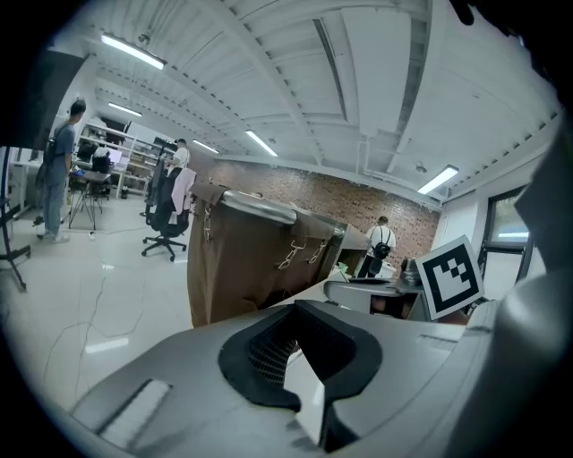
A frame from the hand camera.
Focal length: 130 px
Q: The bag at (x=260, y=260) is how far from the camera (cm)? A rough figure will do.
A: 21 centimetres
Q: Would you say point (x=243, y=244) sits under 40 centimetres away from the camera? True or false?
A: true
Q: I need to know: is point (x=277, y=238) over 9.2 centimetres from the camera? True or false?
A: true
